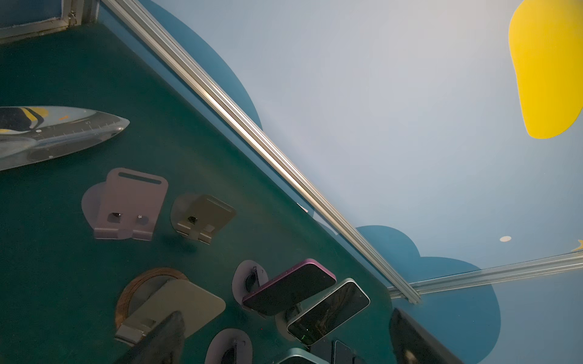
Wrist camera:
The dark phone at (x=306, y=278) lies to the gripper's right.
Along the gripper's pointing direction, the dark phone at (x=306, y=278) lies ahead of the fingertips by fifteen centimetres.
